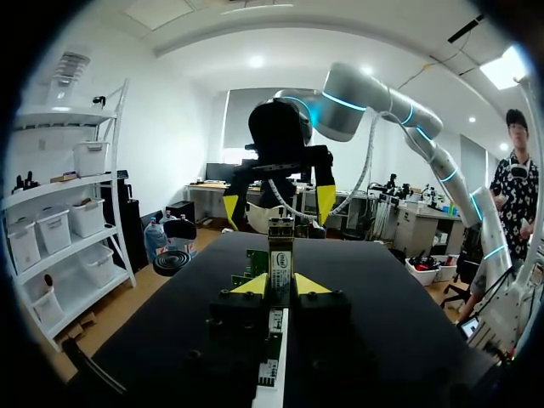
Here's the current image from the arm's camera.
Check if the point at <286, 73> is closer to camera than the point at <235, 268>. (Y/N) Answer: N
which one is more distant the point at <347, 272> or the point at <229, 176> Answer: the point at <229, 176>
For this image, determine the depth of the point at <367, 120>. Round it. Say it as you would aloud. Answer: two hundred sixty-four centimetres
Distance of the point at <414, 231> from the lens? Round it. Say it as you would aloud. Answer: one hundred fifty-three centimetres
Distance, the point at <347, 272> to the point at <414, 231>? Round it. Say it as you would aloud. Answer: one hundred sixty-four centimetres
What depth would a depth sensor at the camera report for the point at <384, 133>? Round it. Say it as you would aloud. Answer: two hundred sixty-two centimetres
